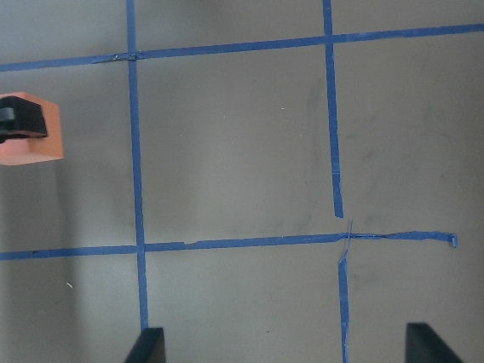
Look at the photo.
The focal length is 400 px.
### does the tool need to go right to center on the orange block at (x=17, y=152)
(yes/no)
no

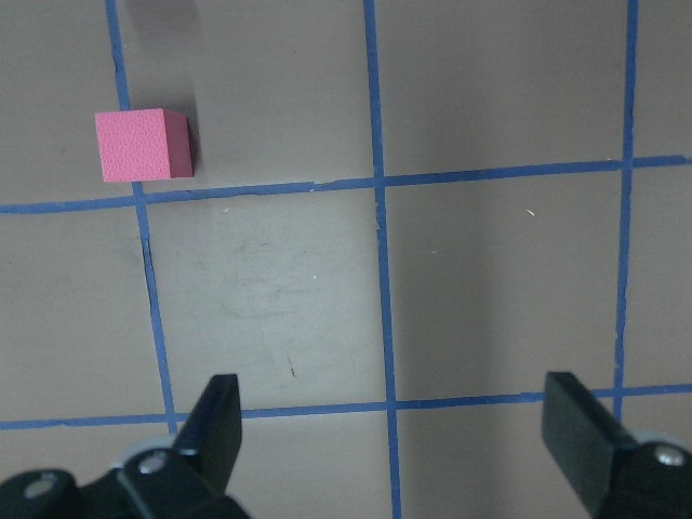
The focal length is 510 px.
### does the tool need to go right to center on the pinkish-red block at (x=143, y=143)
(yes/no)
no

